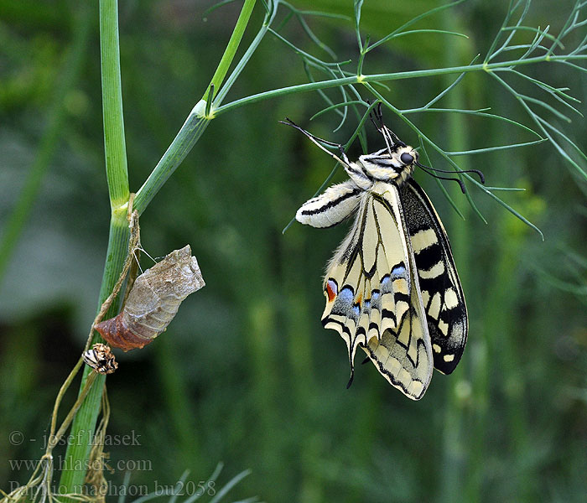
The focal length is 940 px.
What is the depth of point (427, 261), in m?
0.22
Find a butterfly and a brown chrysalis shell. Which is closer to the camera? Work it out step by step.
Butterfly: pixel (390, 267), depth: about 20.5 cm
Brown chrysalis shell: pixel (153, 301), depth: about 16.5 cm
Compare the depths: 16.5 < 20.5
Answer: brown chrysalis shell
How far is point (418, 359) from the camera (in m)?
0.20
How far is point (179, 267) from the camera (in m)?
0.17
